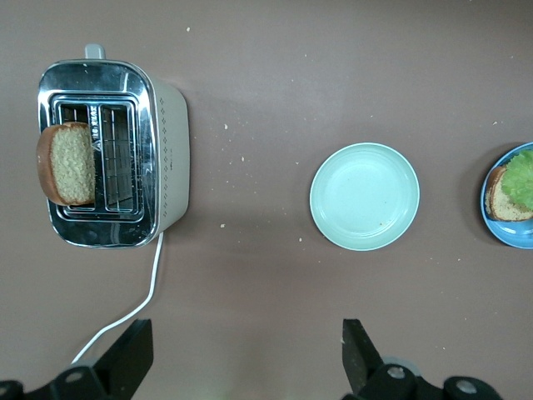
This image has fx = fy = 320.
From the middle of the image, which direction, right or left, should a sideways sweep go so that it reaches the border having never met the toaster?
Right
Which way should the gripper drift, left or right, to bump into the toaster?
Left
